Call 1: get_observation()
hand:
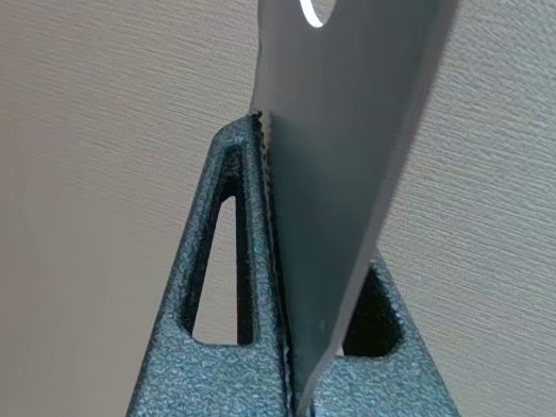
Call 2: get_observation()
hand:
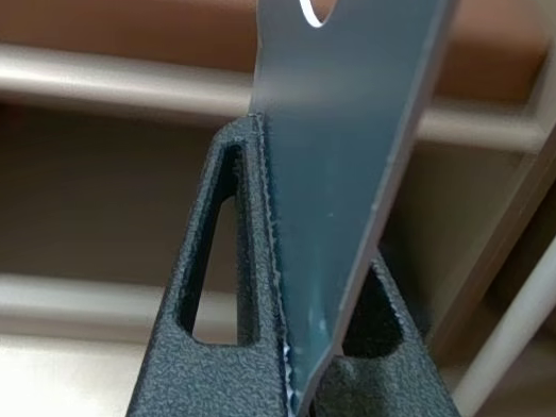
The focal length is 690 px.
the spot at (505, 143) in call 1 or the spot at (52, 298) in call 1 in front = spot at (505, 143) in call 1
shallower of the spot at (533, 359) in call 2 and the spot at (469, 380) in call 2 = spot at (469, 380) in call 2
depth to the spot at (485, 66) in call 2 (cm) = 75.9
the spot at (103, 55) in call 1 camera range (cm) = 20.3
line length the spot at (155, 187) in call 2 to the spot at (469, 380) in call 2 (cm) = 54.2
